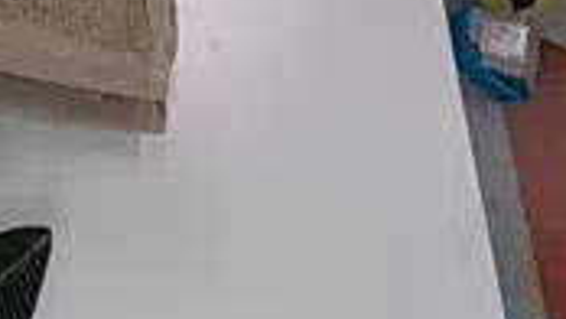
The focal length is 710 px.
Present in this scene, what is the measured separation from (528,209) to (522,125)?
285 millimetres

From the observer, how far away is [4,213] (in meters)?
0.234

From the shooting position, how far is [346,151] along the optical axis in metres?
0.363

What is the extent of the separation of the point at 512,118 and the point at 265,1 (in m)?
1.982

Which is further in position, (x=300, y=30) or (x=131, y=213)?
(x=300, y=30)

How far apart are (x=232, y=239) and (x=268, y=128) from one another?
0.191 feet

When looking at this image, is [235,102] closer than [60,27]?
No

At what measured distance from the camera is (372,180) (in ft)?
1.219

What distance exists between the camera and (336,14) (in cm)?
38.5

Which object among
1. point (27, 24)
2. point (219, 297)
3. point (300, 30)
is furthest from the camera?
point (300, 30)

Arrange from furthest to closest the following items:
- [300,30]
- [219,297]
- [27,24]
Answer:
[300,30] > [219,297] > [27,24]

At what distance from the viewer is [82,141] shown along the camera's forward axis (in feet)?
0.858

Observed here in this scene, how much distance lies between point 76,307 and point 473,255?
0.245m

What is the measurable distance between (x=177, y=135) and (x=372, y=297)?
0.421 ft

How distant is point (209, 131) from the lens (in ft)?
1.008

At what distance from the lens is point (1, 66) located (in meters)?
0.221

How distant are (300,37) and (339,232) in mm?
101

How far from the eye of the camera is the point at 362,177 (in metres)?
0.367

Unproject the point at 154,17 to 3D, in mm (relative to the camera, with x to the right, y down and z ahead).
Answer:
(-48, -54, 265)

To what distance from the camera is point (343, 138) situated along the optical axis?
14.34 inches

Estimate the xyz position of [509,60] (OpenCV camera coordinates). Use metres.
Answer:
(0.657, -0.289, 2.011)

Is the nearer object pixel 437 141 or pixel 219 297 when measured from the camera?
pixel 219 297

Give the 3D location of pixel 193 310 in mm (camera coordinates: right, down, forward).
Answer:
(-34, 58, 280)
